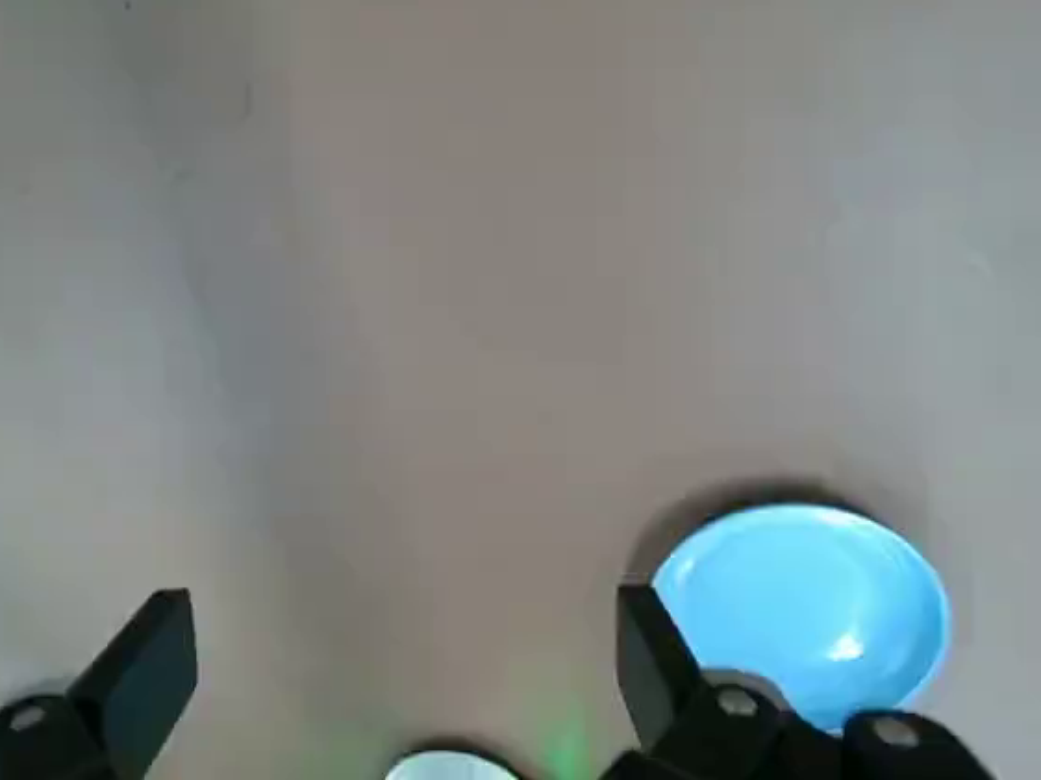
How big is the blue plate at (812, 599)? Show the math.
True size: about 18.8 cm
Opposite edges: (685, 541), (935, 670)
Size in the image = sqrt((935 - 685)^2 + (670 - 541)^2) = 281 px
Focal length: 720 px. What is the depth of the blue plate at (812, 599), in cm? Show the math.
Distance = focal length * true size / size in the image = 720 * 18.8 / 281 = 48.2 cm
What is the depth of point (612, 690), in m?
0.572
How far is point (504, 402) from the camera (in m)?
0.507
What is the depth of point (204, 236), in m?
0.513
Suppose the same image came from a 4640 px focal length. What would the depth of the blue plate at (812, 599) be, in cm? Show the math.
Distance = focal length * true size / size in the image = 4640 * 18.8 / 281 = 310.4 cm
